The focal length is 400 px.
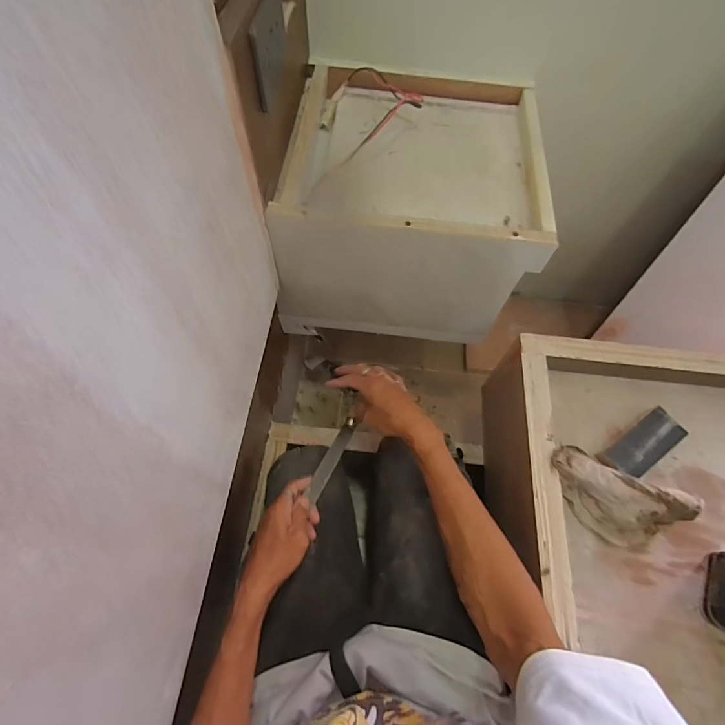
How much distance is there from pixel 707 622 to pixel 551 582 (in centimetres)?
20.7

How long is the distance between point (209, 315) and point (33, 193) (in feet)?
0.624

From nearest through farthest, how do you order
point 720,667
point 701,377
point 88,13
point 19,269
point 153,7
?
point 19,269, point 88,13, point 153,7, point 720,667, point 701,377

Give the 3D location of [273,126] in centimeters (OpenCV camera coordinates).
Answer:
(-10.8, -28.5, 48.6)

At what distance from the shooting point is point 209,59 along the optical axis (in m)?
0.316

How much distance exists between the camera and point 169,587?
338mm

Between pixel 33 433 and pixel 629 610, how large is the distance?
614 mm

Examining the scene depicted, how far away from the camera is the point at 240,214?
1.337 ft

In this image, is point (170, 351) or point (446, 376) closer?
point (170, 351)

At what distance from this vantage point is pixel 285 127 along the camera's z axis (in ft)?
1.853

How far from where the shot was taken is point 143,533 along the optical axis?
28.5 cm

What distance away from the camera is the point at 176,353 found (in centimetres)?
30.4

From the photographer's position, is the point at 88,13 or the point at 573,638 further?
the point at 573,638

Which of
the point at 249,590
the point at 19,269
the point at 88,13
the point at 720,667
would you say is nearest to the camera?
the point at 19,269

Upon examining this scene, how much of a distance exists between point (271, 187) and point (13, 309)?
0.405 meters

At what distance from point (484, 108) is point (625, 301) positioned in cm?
50.7

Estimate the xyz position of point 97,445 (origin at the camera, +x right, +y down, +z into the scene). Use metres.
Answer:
(-0.148, 0.046, 0.225)

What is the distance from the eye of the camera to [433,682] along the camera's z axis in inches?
17.26

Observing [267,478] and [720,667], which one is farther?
[267,478]

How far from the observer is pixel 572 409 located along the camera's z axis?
1.915ft

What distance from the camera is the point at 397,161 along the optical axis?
615 millimetres

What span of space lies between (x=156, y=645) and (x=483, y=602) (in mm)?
307

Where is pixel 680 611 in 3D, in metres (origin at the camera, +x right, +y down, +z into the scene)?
(0.381, 0.298, 0.484)
